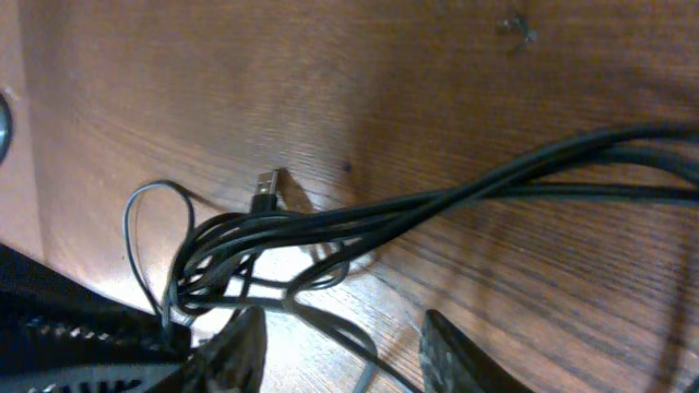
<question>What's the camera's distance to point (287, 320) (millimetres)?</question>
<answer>Its depth is about 189 mm.</answer>
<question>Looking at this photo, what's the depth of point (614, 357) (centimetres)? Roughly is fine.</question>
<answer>The depth is 9 cm.</answer>
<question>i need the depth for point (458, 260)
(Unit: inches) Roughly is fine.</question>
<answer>About 5 in from the camera.</answer>
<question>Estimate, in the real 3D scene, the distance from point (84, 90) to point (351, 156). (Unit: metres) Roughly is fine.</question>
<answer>It's about 0.39 m.</answer>
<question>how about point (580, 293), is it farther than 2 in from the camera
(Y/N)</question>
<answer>Y</answer>
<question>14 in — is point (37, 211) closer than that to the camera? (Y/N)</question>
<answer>N</answer>
